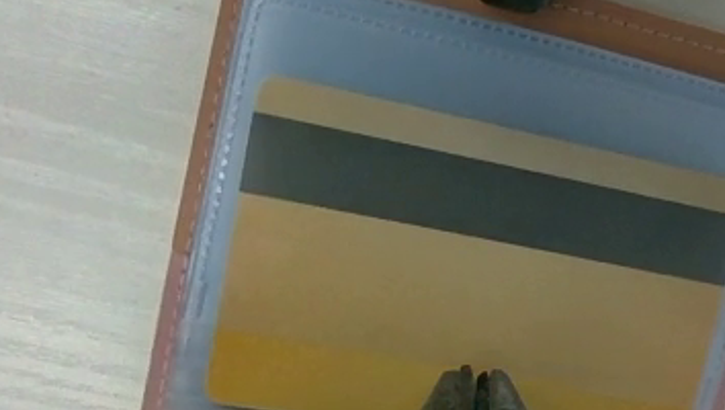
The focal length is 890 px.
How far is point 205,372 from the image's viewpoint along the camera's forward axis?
14.4 cm

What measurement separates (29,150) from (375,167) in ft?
0.18

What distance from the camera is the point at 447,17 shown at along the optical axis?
0.15m

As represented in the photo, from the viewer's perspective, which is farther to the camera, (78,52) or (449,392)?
(78,52)

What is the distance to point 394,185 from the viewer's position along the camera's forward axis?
143 millimetres

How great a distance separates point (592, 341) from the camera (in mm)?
146

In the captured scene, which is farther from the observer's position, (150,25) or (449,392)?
(150,25)

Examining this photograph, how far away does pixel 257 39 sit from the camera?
142 mm

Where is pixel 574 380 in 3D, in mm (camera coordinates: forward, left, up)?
(147, -36, -30)

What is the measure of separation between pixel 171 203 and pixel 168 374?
2.8 cm

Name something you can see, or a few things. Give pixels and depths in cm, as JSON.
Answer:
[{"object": "gold card", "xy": [480, 273], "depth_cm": 14.4}]

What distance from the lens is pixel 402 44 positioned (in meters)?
0.14

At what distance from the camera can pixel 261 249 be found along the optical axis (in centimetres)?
14.2

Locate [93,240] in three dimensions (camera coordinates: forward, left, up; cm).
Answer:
(15.2, 4.3, -0.6)

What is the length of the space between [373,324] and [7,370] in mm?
60

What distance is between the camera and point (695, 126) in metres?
0.15

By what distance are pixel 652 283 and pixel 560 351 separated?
0.065 ft
